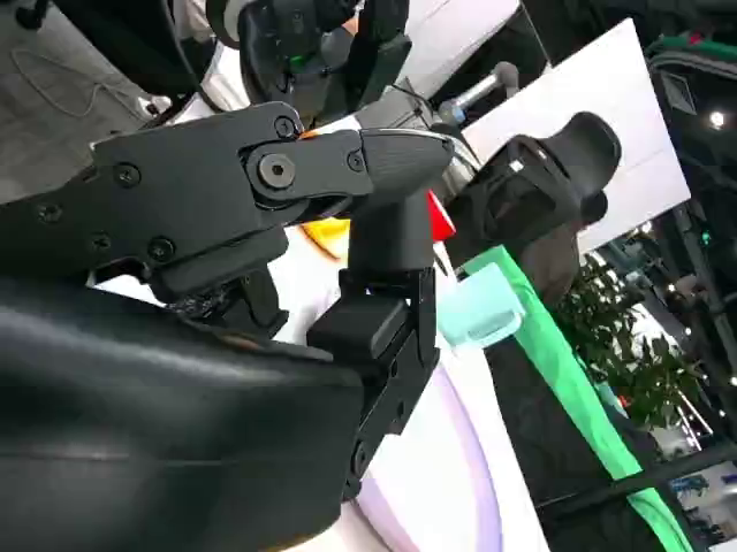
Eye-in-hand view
Question: Looking at this photo, what's the depth of the spot at (446, 391)?
[A] 52.4 centimeters [B] 25.4 centimeters [C] 36.5 centimeters [D] 17.7 centimeters
Answer: C

Question: How far away does the spot at (475, 326) sit from the point where this was shot?
[A] 72.7 centimeters [B] 48.8 centimeters
Answer: B

Question: Distance from the spot at (446, 391) to the spot at (475, 326)?
[A] 20.6 centimeters [B] 13.9 centimeters
Answer: B

